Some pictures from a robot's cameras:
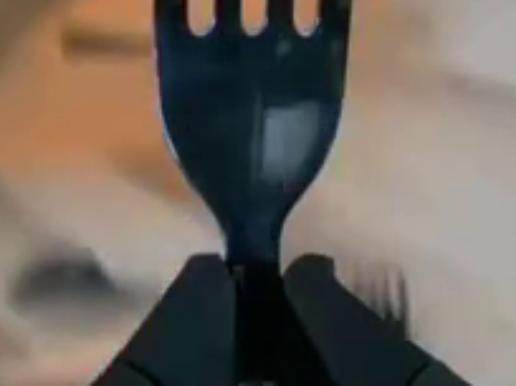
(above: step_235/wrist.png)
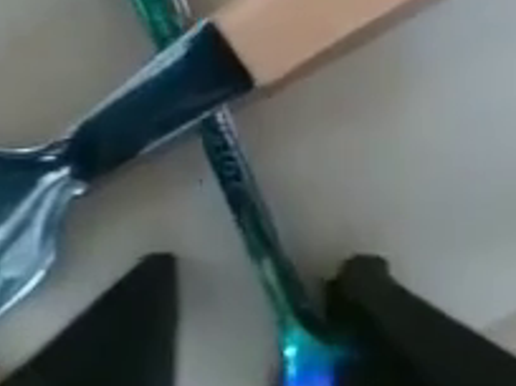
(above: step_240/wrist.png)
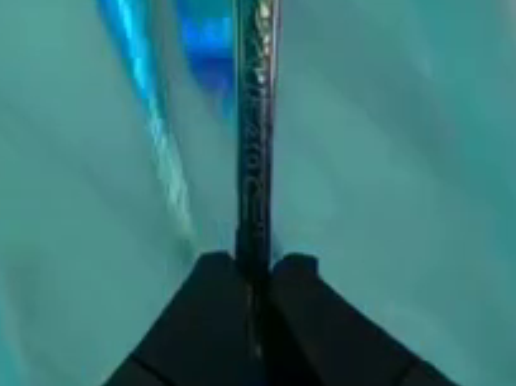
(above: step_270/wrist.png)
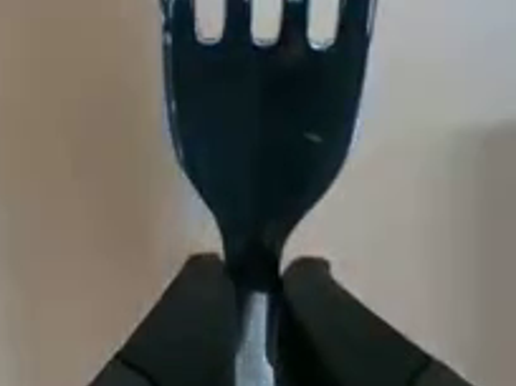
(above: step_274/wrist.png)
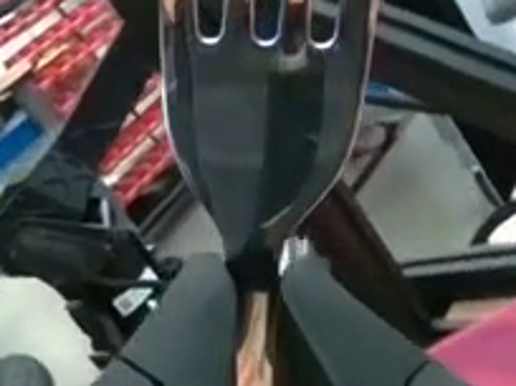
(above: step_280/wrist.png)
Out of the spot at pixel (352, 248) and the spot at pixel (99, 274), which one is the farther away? The spot at pixel (99, 274) is deeper.
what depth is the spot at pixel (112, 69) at The depth is 55.0 cm.
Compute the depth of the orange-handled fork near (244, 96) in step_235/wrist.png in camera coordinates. It's about 10.1 cm away.
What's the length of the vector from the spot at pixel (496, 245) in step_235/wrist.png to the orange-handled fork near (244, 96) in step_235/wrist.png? Straight line: 25.3 cm.
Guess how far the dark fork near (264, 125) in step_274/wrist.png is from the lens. 9.8 cm.
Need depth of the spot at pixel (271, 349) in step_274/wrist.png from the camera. 10.2 cm from the camera.
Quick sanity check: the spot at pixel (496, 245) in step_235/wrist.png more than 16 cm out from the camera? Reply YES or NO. YES
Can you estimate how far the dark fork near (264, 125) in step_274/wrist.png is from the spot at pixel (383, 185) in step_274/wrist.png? ~6.5 cm
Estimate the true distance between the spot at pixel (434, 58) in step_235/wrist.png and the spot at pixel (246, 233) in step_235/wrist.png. Just about 33.4 cm.
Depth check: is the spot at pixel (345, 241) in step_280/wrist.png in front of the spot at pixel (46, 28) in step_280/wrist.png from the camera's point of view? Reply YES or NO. YES
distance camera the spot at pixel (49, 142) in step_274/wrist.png The spot at pixel (49, 142) in step_274/wrist.png sits about 14.8 cm away.
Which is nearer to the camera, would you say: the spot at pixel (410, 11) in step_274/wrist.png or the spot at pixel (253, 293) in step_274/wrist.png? The spot at pixel (253, 293) in step_274/wrist.png, it seems.
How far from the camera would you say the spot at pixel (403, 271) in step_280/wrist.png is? 39.9 cm, roughly.
